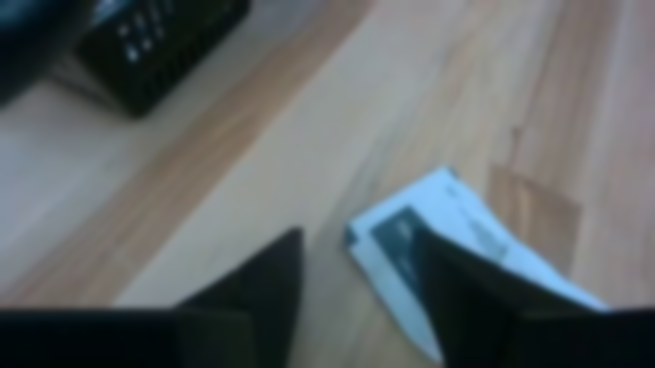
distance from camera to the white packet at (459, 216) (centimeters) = 12.9
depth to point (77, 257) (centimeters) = 11.2
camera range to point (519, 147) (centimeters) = 14.9
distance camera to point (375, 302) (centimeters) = 11.2
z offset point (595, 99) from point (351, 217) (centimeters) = 4.1
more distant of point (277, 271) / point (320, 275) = point (320, 275)
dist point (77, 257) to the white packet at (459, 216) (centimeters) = 13.8
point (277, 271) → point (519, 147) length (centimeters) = 12.8
